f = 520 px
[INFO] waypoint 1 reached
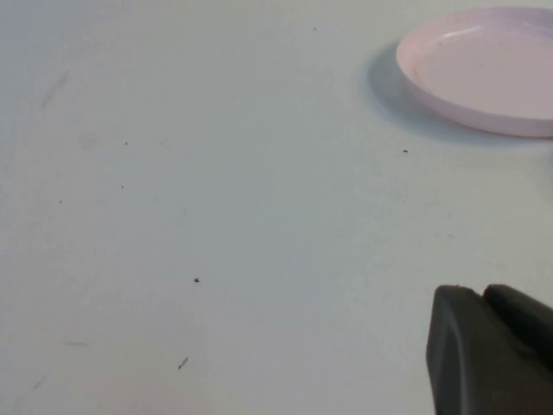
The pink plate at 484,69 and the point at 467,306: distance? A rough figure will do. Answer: 38 centimeters
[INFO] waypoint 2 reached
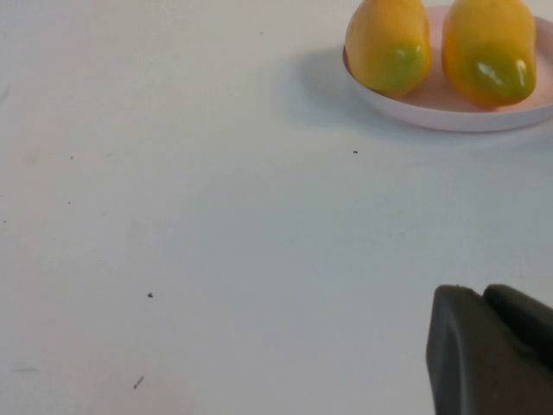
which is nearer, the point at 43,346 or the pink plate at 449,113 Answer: the point at 43,346
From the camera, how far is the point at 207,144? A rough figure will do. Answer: 38 centimeters
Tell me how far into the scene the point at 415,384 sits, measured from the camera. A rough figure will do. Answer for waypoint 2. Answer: 23 centimeters
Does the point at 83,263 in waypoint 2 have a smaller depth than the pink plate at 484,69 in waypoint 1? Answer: yes
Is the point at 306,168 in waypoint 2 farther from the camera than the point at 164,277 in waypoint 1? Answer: yes
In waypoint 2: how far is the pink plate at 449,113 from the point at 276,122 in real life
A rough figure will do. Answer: 13 centimeters
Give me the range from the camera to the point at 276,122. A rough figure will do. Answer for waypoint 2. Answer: 40 centimeters
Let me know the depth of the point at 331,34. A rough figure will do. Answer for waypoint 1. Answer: 51 centimeters
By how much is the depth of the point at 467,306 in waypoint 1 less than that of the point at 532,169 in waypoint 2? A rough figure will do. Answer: 24 centimeters
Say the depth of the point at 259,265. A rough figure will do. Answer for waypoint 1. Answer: 29 centimeters
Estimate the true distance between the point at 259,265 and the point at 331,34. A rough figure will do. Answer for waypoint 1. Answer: 31 centimeters
